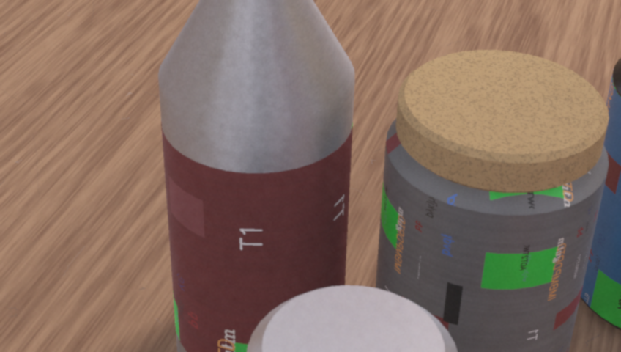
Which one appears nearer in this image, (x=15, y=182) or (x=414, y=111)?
(x=414, y=111)

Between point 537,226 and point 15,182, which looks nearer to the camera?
point 537,226

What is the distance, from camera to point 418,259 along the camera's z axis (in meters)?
0.376

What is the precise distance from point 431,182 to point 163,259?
0.602 feet

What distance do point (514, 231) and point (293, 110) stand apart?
8.1 cm

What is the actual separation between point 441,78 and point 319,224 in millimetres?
67

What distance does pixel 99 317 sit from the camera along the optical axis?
0.473 meters

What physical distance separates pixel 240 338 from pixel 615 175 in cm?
16.1

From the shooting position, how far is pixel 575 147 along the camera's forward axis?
34.8 centimetres

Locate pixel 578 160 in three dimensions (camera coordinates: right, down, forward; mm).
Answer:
(85, -5, 351)

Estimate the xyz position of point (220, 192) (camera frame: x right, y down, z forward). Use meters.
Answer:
(-0.030, 0.006, 0.376)

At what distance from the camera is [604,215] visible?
452mm

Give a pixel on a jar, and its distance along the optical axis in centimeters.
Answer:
(493,197), 35.2 centimeters

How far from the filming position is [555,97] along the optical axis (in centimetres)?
37.1

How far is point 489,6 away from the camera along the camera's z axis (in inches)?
28.20

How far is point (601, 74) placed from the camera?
2.129ft

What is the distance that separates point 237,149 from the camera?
0.364 metres

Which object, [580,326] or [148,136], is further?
[148,136]
